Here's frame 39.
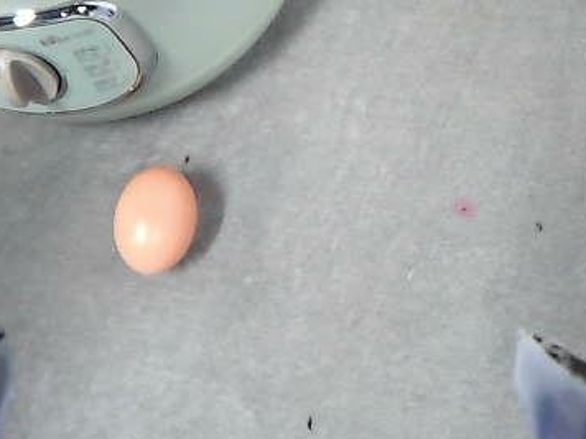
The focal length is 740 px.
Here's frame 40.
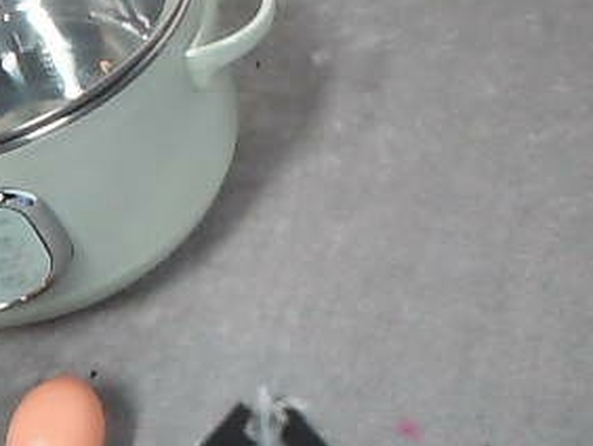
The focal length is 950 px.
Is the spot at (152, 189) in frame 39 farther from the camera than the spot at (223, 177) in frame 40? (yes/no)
No.
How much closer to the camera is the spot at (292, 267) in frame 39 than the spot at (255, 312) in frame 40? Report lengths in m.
0.095 metres.
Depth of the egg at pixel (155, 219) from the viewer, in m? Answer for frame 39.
About 0.374 metres.
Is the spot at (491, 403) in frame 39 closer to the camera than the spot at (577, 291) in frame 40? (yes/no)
Yes.
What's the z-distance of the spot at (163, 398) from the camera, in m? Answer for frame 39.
About 0.374 metres.
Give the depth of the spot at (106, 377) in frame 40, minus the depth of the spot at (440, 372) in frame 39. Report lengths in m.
0.115 metres.
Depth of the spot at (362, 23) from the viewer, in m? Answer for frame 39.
About 0.432 metres.
